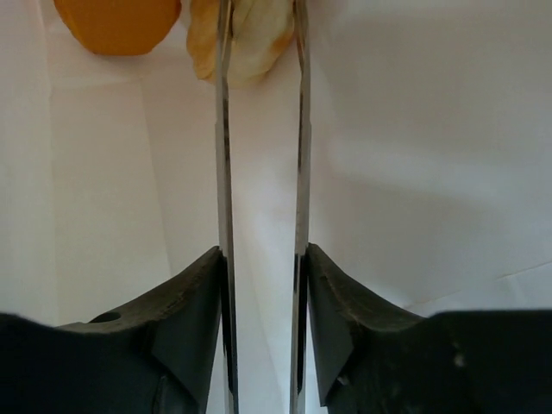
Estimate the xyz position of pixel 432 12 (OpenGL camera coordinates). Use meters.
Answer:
(0.061, 0.078, -0.134)

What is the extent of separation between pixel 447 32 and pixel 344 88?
5.7cm

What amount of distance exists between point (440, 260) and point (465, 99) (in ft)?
0.227

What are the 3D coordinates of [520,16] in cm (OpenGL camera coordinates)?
(8.0, 6.4, -11.2)

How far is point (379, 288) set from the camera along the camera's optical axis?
0.186 meters

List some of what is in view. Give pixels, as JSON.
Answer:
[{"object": "bread", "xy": [205, 35]}]

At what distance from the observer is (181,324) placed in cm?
6.9

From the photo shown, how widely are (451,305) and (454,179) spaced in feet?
0.190

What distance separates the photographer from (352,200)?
190 mm

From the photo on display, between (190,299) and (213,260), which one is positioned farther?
(213,260)

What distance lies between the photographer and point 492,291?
0.451 feet

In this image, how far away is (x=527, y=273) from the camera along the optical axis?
126mm

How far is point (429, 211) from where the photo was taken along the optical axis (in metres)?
0.153

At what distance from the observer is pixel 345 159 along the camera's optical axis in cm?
18.8

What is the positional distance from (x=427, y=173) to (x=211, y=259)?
0.327ft

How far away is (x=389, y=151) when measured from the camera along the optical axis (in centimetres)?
16.4

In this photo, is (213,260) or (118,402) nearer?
(118,402)
